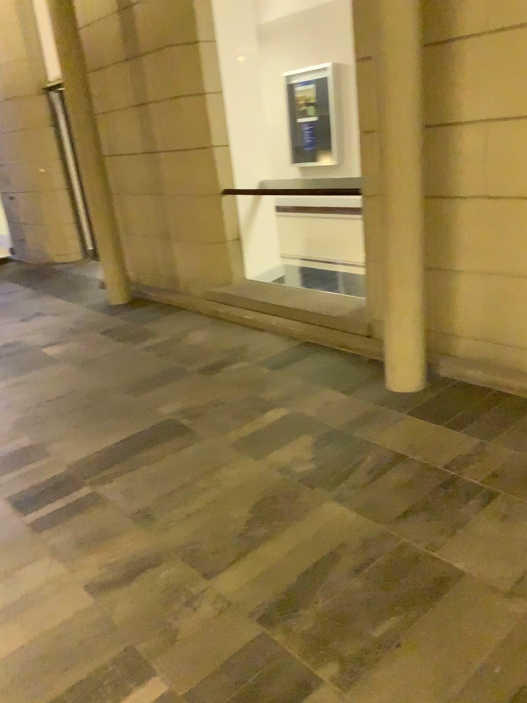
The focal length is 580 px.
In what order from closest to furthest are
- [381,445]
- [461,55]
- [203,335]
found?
[381,445]
[461,55]
[203,335]

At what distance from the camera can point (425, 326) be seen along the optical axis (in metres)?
3.49

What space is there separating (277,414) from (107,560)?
1211mm

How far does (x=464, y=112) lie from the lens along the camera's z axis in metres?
3.01

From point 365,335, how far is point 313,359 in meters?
0.40

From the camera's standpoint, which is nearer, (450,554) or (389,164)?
(450,554)

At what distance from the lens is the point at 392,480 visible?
2.39m

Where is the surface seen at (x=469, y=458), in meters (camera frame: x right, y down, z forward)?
(0.88, 0.49, 2.47)

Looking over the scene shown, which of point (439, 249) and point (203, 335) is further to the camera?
point (203, 335)

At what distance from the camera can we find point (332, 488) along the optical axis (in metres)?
2.39

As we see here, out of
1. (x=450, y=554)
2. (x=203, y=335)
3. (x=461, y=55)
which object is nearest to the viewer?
(x=450, y=554)

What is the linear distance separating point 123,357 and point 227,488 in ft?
6.43

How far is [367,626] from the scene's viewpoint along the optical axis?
1.71 meters

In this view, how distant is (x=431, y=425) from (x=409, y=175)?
3.89ft

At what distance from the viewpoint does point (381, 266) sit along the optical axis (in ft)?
10.2

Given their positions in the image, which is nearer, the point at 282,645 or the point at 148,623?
the point at 282,645

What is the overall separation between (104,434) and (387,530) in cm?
162

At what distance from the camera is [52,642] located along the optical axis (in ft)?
5.90

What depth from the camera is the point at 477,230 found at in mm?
3150

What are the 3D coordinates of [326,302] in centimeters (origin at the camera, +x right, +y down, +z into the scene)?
(48, -31, 438)

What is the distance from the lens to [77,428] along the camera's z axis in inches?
125

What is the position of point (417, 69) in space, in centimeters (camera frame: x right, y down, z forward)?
(74, -132, 280)

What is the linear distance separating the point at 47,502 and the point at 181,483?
586mm
